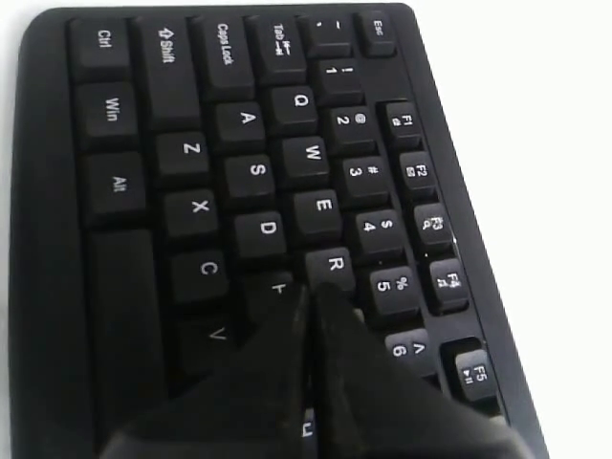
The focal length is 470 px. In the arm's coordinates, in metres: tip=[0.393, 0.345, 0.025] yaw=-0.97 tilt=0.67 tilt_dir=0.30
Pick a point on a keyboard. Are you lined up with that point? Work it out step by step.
Keyboard: pixel (211, 155)
Spot straight below the gripper: (296, 343)
Offset right in the picture ≈ -0.028 m
Offset up in the picture ≈ 0.057 m
Picture right, in the arm's axes = (cos(yaw), sin(yaw)) = (cos(-0.97), sin(-0.97)) = (0.565, -0.825)
Picture up, in the arm's axes = (-sin(yaw), cos(yaw)) = (0.825, 0.565)
Move = offset right * picture right + offset up * picture up = -0.028 * (0.565, -0.825) + 0.057 * (0.825, 0.565) = (0.031, 0.055) m
Target = tip + move = (0.393, 0.345) + (0.031, 0.055) = (0.424, 0.400) m
Distance to move = sqrt(0.031^2 + 0.055^2) = 0.063 m
Lined up (within 0.02 m)? 0.063 >= 0.02, so no
